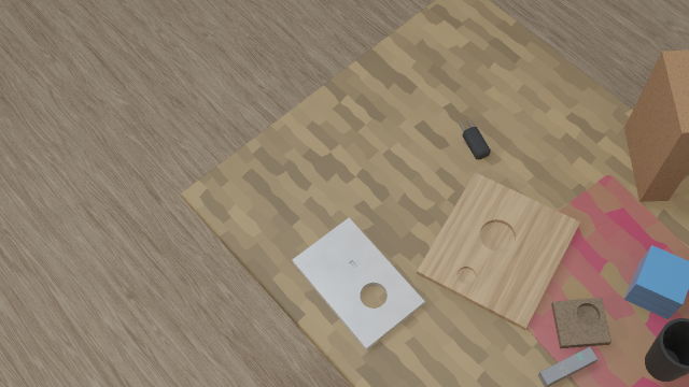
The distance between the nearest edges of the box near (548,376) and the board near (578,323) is 0.5 cm.
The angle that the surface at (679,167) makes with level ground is 90°.
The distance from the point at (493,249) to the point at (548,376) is 18.1 cm.
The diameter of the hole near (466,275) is 2.5 cm.
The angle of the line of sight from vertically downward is 27°.
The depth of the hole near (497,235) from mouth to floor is 0.8 cm.
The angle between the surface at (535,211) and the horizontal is 0°.
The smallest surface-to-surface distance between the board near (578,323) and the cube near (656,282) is 3.1 cm.
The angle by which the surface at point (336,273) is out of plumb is 90°.
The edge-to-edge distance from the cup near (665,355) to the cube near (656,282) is 3.1 cm.
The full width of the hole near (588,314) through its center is 2.9 cm.
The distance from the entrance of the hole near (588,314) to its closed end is 1.0 cm.
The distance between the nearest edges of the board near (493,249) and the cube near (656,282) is 8.8 cm.
